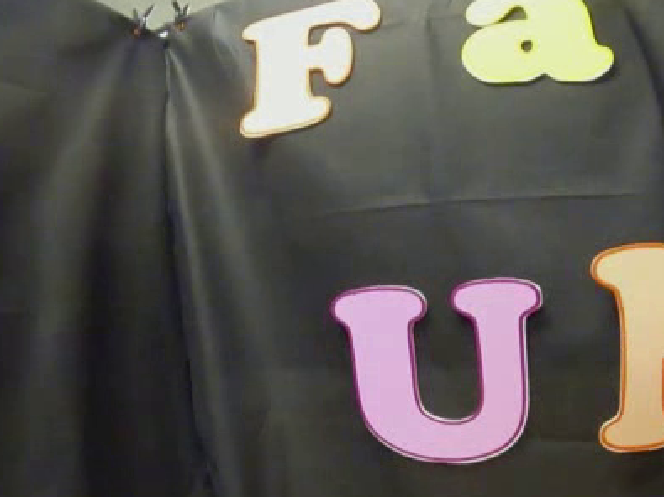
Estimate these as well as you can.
Looking through the camera, the spot at (47, 156) is about 72.2 centimetres away.
Looking through the camera, the spot at (575, 234) is about 67.7 centimetres away.
Looking through the camera, the spot at (500, 239) is about 71.5 centimetres away.
Looking through the camera, the spot at (128, 338) is about 77.1 centimetres away.
Looking through the camera, the spot at (579, 103) is about 71.3 centimetres away.
